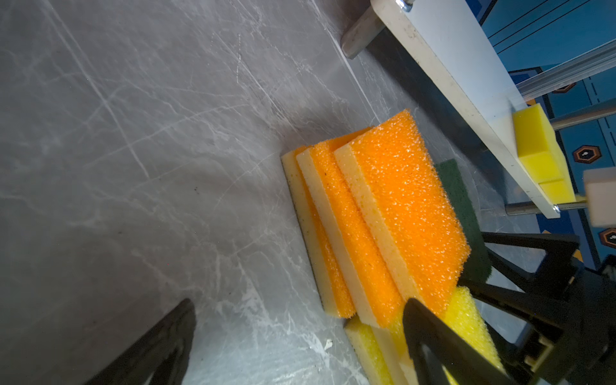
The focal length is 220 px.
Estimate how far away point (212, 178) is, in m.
0.137
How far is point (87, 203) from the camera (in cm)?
10.3
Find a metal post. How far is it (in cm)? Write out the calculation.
Position in the image: (369, 26)
Opposite edges: (352, 25), (369, 42)
Size in pixels = √((369 - 352)² + (42 - 25)²) = 24 px
True size ≈ 2.4 cm
Depth = focal length × true size / size in pixels = 220 × 2.4 / 24 = 22.0 cm
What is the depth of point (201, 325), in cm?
11.8
